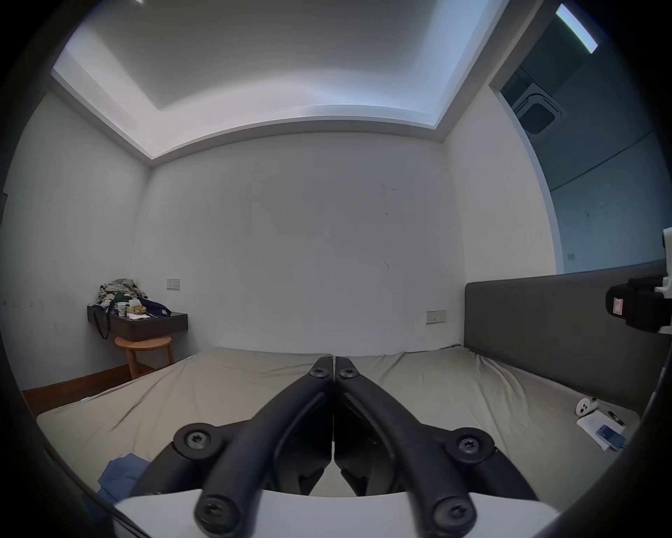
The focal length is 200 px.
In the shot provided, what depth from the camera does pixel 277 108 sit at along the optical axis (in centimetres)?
146.8

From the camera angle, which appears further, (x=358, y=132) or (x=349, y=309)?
(x=358, y=132)

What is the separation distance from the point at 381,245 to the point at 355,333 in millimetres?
660

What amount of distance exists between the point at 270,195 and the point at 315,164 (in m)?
0.457

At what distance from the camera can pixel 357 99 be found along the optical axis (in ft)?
4.752

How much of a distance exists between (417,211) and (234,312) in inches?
63.55

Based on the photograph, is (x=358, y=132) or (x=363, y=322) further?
(x=358, y=132)

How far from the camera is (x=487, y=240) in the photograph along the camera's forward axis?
3.695ft

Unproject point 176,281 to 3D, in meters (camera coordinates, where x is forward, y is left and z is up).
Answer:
(1.382, 1.403, -0.098)

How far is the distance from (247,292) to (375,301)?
933 mm

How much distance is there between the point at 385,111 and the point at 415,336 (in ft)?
6.498

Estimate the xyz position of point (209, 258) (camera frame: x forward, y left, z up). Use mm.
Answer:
(1408, 1028, 97)

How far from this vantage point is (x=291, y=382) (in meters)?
0.892

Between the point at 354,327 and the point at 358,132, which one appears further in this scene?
the point at 358,132

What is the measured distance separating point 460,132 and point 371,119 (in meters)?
0.776

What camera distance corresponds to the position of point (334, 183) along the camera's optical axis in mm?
1467

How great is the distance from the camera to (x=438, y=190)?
146.3cm

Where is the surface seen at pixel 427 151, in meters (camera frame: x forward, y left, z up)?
(1.506, -0.836, 1.090)

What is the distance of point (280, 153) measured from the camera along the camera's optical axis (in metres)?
1.499

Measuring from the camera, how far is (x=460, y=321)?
1.353m

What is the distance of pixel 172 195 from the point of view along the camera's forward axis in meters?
1.463
